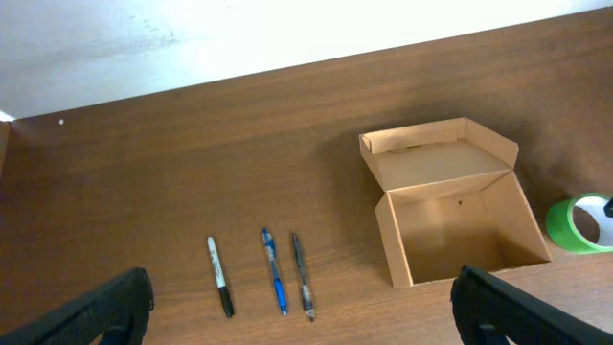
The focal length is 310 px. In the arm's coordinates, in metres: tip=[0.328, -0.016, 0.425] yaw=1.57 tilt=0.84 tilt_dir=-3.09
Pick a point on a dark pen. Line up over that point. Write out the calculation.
Dark pen: at (305, 291)
Going straight down, the gripper lands at: (321, 294)
Gap right in the image ≈ -0.027 m
Gap up in the image ≈ 0.003 m
Image right, in the arm's axes = (cos(yaw), sin(yaw)) = (cos(1.57), sin(1.57)) = (0.001, 1.000)
Image up, in the arm's axes = (-sin(yaw), cos(yaw)) = (-1.000, 0.001)
Move = gap right × image right + gap up × image up = -0.027 × (0.001, 1.000) + 0.003 × (-1.000, 0.001) = (-0.003, -0.027) m
New position = tip + move = (0.328, -0.016) + (-0.003, -0.027) = (0.325, -0.043) m
Length of the move = √((-0.003)² + (-0.027)²) = 0.027 m
Lined up to begin with (within 0.02 m)? 0.027 ≥ 0.02, so no
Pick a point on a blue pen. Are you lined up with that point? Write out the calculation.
Blue pen: at (269, 243)
Going straight down, the gripper lands at: (321, 294)
Gap right in the image ≈ -0.088 m
Gap up in the image ≈ 0.079 m
Image right, in the arm's axes = (cos(yaw), sin(yaw)) = (cos(1.57), sin(1.57)) = (0.001, 1.000)
Image up, in the arm's axes = (-sin(yaw), cos(yaw)) = (-1.000, 0.001)
Move = gap right × image right + gap up × image up = -0.088 × (0.001, 1.000) + 0.079 × (-1.000, 0.001) = (-0.079, -0.088) m
New position = tip + move = (0.328, -0.016) + (-0.079, -0.088) = (0.249, -0.104) m
Length of the move = √((-0.079)² + (-0.088)²) = 0.118 m
Lined up (within 0.02 m)? 0.118 ≥ 0.02, so no
